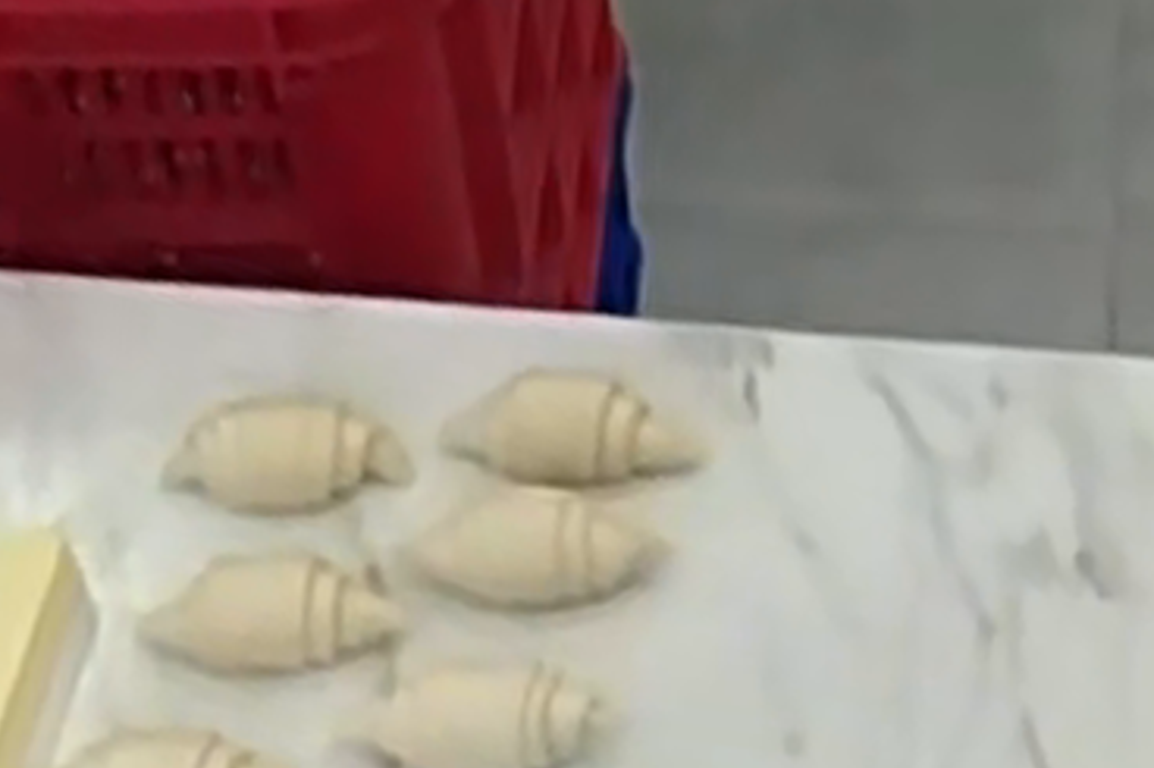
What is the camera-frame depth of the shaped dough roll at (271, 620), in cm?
66.4
